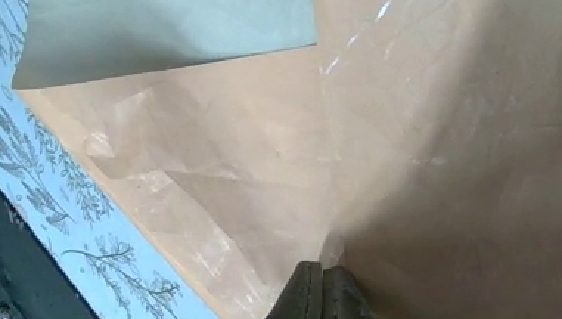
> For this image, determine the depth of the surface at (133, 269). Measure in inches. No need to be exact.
Estimated at 9 inches.
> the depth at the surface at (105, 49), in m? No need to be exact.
Close to 0.18 metres.
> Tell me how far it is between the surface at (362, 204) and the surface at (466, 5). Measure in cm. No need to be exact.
Roughly 5 centimetres in a straight line.
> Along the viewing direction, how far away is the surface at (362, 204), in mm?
It's about 132 millimetres away.
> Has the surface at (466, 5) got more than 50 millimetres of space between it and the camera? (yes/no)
yes
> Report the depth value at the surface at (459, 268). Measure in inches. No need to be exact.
Depth: 5 inches.
